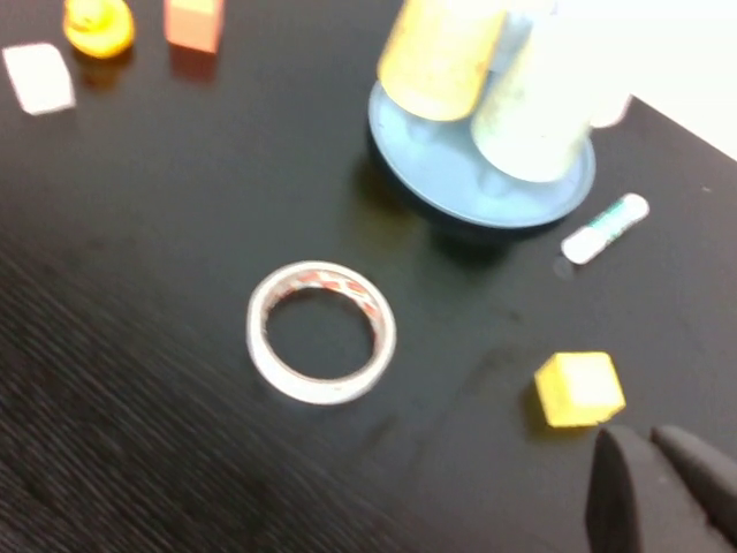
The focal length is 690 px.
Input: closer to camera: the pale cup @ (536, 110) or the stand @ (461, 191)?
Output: The pale cup.
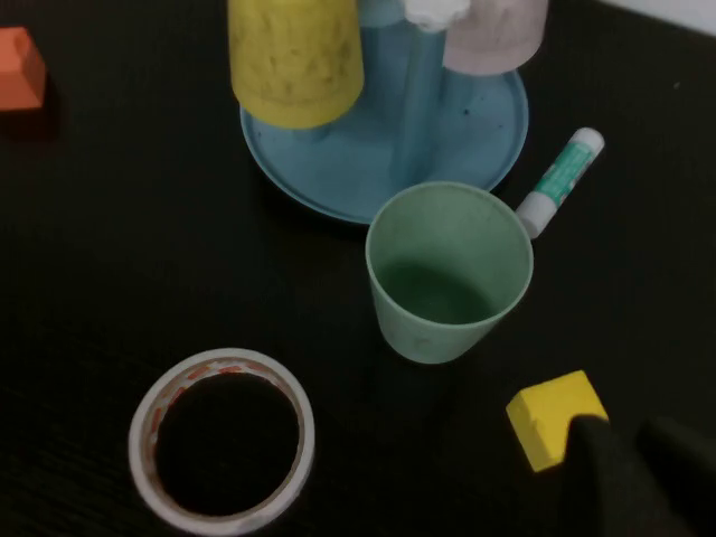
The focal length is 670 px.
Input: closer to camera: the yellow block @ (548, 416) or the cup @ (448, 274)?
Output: The yellow block.
